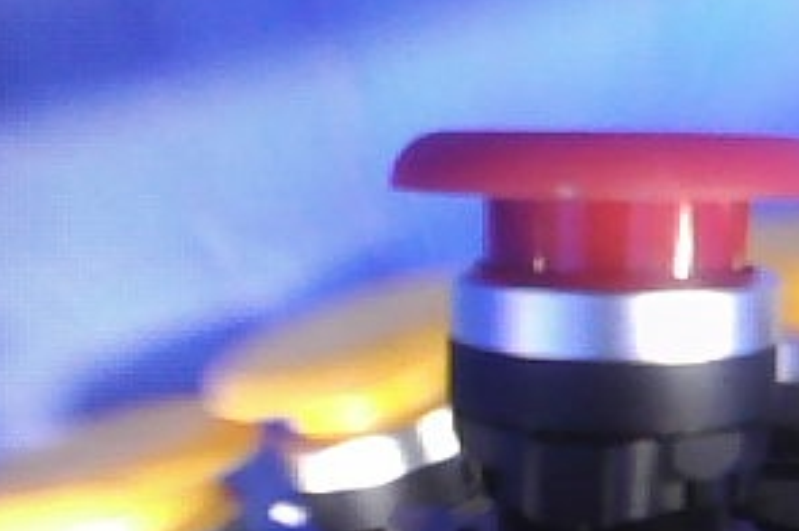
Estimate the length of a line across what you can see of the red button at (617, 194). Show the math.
True span: about 1.2 cm
Endpoints: (617, 134), (617, 288)
Span in pixels = 288 - 134 = 154 px
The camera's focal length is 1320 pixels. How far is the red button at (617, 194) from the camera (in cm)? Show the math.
Depth = focal length * true span / span in pixels = 1320 * 1.2 / 154 = 10.3 cm
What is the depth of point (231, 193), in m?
0.203
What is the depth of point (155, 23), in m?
0.199
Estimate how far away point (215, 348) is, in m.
0.207
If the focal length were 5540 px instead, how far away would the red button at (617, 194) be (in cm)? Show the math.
Depth = focal length * true span / span in pixels = 5540 * 1.2 / 154 = 43.2 cm
